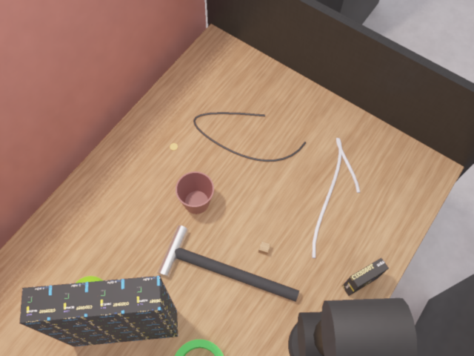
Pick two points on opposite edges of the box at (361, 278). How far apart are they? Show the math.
Actual size ≈ 10.2 cm
Opposite edges: (344, 289), (385, 264)
Size in the image = sqrt((385 - 344)^2 + (289 - 264)^2) = 48 px
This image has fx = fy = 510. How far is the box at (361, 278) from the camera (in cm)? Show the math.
Depth = focal length * actual size / size in the image = 510 * 10.2 / 48 = 108.4 cm
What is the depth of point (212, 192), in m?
1.080
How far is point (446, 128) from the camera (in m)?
1.131
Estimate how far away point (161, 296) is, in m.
0.780
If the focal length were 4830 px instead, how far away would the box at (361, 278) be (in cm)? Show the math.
Depth = focal length * actual size / size in the image = 4830 * 10.2 / 48 = 1026.4 cm
